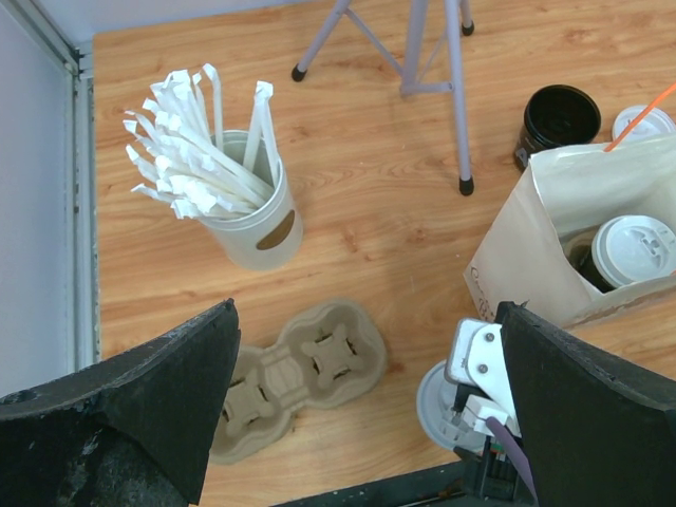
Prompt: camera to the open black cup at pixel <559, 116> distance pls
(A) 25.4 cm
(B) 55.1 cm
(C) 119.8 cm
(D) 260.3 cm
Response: B

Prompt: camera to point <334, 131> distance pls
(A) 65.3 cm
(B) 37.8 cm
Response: A

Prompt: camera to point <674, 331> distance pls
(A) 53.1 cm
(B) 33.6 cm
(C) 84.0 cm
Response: A

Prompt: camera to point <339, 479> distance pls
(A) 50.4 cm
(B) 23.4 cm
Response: A

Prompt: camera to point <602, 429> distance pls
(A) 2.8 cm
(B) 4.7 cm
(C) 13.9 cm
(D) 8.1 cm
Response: D

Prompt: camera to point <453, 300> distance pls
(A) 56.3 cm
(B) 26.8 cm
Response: A

